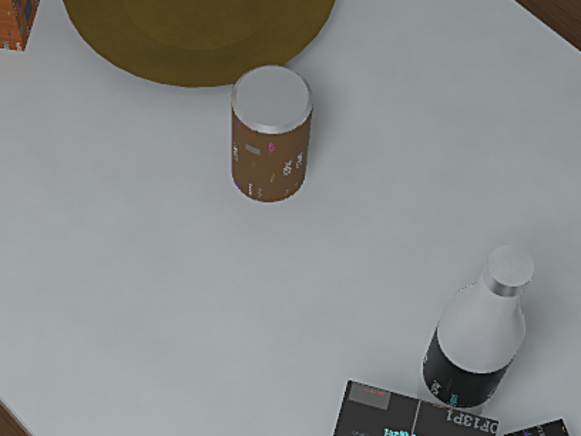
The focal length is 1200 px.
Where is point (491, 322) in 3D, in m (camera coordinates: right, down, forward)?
(0.137, 0.071, 0.826)

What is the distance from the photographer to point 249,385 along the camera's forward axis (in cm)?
98.2

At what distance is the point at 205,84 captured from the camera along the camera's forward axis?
1091 mm

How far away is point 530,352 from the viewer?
3.304 ft

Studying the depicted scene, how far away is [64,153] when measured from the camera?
107.9cm

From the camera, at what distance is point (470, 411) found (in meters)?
0.949

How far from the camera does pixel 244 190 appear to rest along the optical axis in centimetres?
105.5

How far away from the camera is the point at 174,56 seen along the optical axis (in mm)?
1124

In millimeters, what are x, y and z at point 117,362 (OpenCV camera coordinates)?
(-143, 119, 986)

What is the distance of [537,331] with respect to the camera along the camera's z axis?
40.02 inches

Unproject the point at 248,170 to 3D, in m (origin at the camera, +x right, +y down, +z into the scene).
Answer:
(-0.036, -0.040, 1.020)

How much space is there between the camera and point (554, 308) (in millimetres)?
1027
